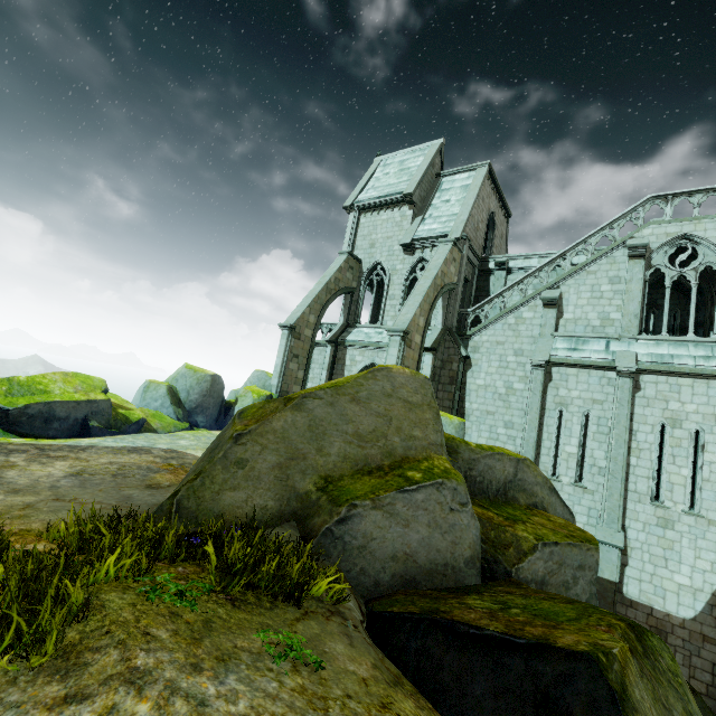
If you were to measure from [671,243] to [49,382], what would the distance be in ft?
78.7

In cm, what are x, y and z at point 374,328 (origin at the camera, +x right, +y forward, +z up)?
(101, 2227, 184)

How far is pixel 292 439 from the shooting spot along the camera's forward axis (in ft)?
20.8

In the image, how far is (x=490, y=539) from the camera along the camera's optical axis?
6.39m

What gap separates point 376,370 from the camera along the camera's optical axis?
304 inches

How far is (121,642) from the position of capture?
7.00ft

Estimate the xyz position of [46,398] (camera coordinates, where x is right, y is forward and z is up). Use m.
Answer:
(-8.83, 10.14, -1.16)

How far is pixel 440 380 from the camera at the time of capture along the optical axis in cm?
1927

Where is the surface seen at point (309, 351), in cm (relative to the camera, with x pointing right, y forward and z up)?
(-282, 2073, 36)

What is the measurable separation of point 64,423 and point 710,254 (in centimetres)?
2412

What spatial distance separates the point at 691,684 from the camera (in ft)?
37.9

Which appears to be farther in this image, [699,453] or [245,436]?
[699,453]

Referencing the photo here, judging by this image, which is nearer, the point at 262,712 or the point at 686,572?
the point at 262,712

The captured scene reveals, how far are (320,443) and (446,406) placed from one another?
1351cm

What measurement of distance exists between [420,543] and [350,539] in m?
1.12

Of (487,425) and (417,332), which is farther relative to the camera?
(487,425)

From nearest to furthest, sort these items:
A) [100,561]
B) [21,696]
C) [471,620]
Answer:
[21,696] → [100,561] → [471,620]

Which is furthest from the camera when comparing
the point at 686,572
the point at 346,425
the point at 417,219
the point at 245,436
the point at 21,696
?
the point at 417,219

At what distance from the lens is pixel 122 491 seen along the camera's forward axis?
6.54 metres

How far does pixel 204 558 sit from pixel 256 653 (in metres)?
1.40

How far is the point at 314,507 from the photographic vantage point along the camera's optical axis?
214 inches

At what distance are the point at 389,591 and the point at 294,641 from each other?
2.57 m

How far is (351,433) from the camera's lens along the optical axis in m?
6.70
